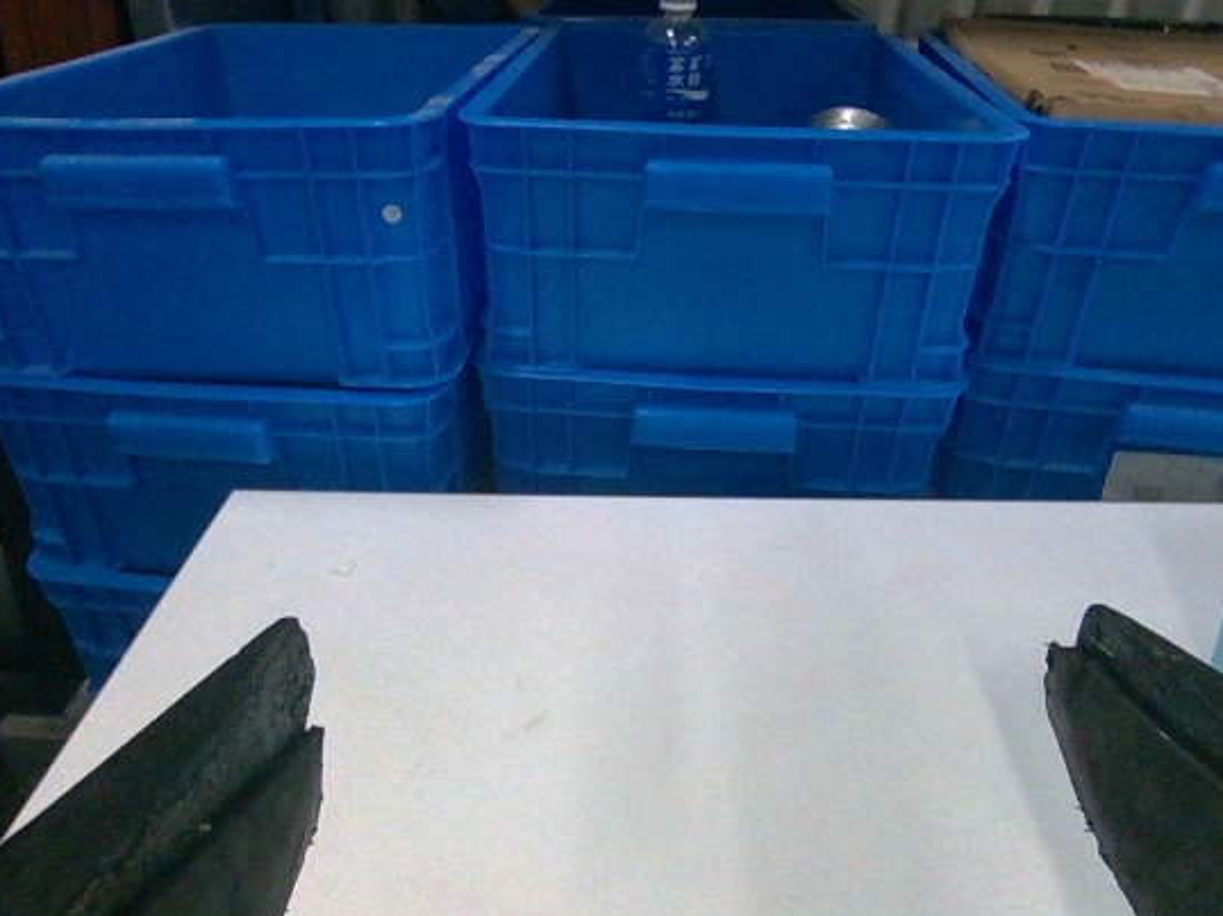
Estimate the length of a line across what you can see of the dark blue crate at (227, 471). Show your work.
True size ≈ 30.2 cm
Endpoints: (14, 467), (469, 477)
Apparent size = √((469 − 14)² + (477 − 467)²) = 455 px
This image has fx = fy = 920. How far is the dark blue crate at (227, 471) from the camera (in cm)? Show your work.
Depth = focal length × true size / apparent size = 920 × 30.2 / 455 = 61.1 cm
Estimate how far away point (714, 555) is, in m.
0.517
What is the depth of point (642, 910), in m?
0.336
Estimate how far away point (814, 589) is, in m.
0.492
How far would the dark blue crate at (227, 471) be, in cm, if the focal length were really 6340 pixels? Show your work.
Depth = focal length × true size / apparent size = 6340 × 30.2 / 455 = 420.8 cm
